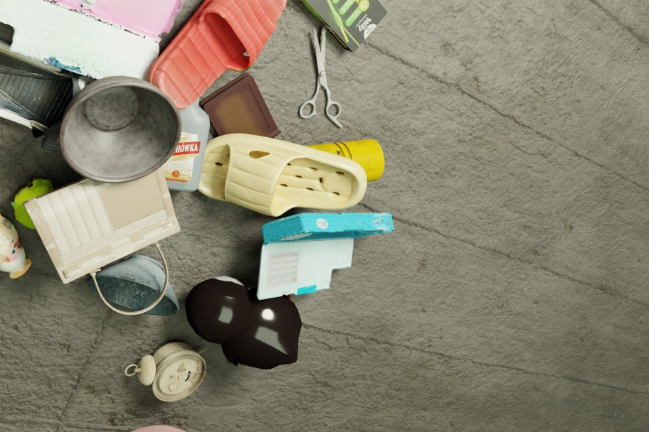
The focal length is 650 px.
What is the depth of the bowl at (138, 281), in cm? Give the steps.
Endpoints: (89, 285), (171, 285)
Actual size ≈ 12.2 cm
Size in the image = 171 - 89 = 82 px
Distance = focal length · actual size / size in the image = 650 · 12.2 / 82 = 96.7 cm
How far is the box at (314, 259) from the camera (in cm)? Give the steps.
Endpoints: (262, 246), (393, 229)
Actual size ≈ 21.2 cm
Size in the image = √((393 - 262)² + (246 - 229)²) = 132 px
Distance = focal length · actual size / size in the image = 650 · 21.2 / 132 = 104.4 cm
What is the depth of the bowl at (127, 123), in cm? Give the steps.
Endpoints: (59, 130), (181, 130)
Actual size ≈ 14.9 cm
Size in the image = 181 - 59 = 122 px
Distance = focal length · actual size / size in the image = 650 · 14.9 / 122 = 79.4 cm
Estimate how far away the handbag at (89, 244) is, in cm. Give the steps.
Endpoints: (32, 222), (178, 222)
Actual size ≈ 19.4 cm
Size in the image = 178 - 32 = 146 px
Distance = focal length · actual size / size in the image = 650 · 19.4 / 146 = 86.4 cm
